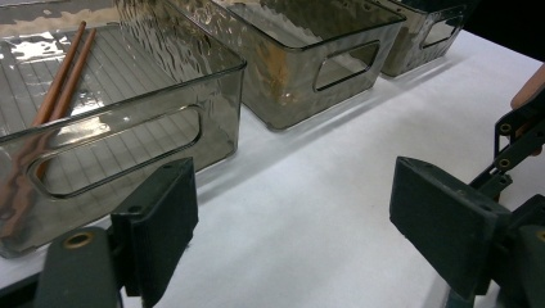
Input: how far away is the spot at pixel (361, 122) from the camera in this shot
Give it in cm. Just the number.
Output: 26.7
Input: The spot at pixel (440, 217) to the spot at pixel (361, 122), how far (cm)? Just the number.
Output: 19.9
Input: Looking at this photo, what's the depth of the spot at pixel (492, 244) (cm)? Just the number.
Output: 6.6
